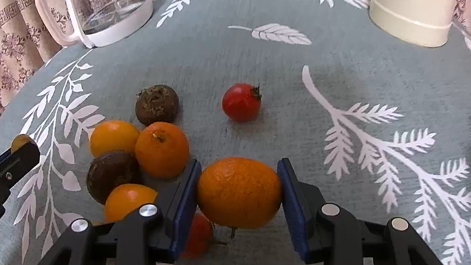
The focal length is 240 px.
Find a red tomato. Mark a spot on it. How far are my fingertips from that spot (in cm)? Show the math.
Where the fingertips would meet: at (241, 170), depth ≈ 12.9 cm
Red tomato: at (242, 99), depth ≈ 17.5 cm
Ahead = object depth - fingertip depth = 17.5 - 12.9 = 4.6 cm
Right of the fingertips ≈ 0.1 cm
Down from the fingertips ≈ -4.0 cm
Straight-line distance = √(ahead² + right² + down²) = √(4.6² + 0.1² + (-4.0)²) = 6.1 cm
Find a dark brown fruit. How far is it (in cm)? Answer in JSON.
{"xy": [113, 169], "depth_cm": 13.3}
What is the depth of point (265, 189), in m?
0.093
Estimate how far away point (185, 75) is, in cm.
24.0
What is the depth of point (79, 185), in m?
0.162
